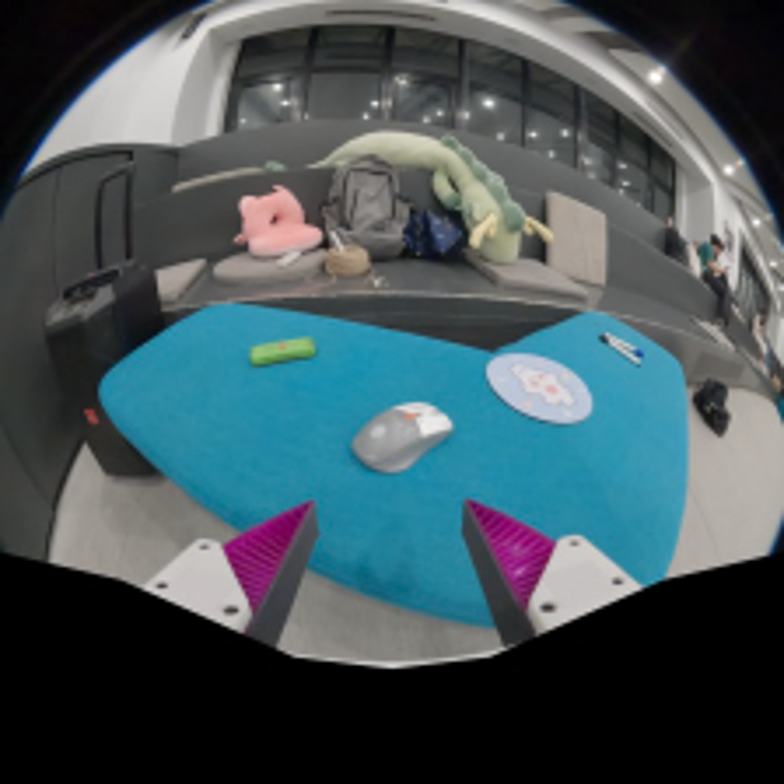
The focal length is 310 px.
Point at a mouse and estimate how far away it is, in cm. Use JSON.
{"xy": [404, 435], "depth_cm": 33.1}
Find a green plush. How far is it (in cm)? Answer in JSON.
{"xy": [439, 176], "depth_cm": 106.5}
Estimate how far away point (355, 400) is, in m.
0.425
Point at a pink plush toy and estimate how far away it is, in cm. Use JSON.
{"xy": [271, 225], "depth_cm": 101.9}
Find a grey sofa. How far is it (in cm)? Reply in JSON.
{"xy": [211, 211], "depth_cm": 99.1}
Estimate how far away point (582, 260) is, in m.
1.322
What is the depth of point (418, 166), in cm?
105.8
